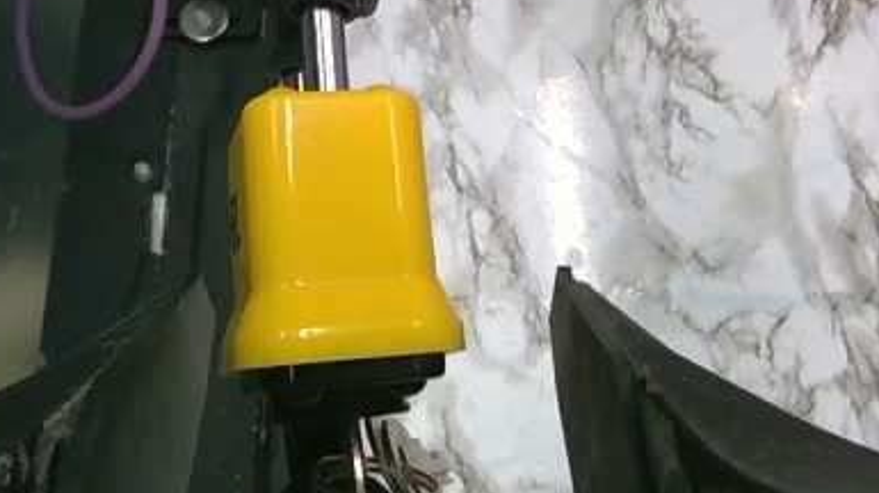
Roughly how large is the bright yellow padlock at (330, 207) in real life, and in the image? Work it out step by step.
Real size ~ 3.4 cm
Endpoints: (319, 92), (346, 362)
Size in the image = sqrt((346 - 319)**2 + (362 - 92)**2) = 271 px
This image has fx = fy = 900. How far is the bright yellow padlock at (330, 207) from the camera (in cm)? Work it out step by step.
Distance from the camera = focal length * real size / size in the image = 900 * 3.4 / 271 = 11.3 cm
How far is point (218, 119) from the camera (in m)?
0.53
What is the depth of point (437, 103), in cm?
53.1
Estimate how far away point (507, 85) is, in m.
0.53
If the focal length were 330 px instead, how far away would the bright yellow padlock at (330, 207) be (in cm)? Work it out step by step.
Distance from the camera = focal length * real size / size in the image = 330 * 3.4 / 271 = 4.1 cm
